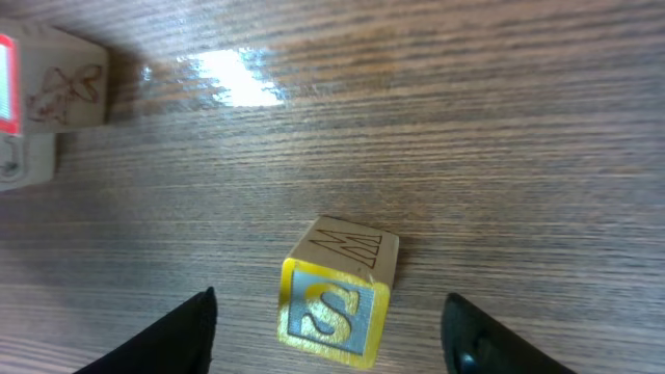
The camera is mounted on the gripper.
When the red drawing located at (65,89) and the cube located at (338,268) are compared by camera distance, the farther is the red drawing.
A grasp on the cube located at (338,268) requires a jaw opening of about 29 mm.
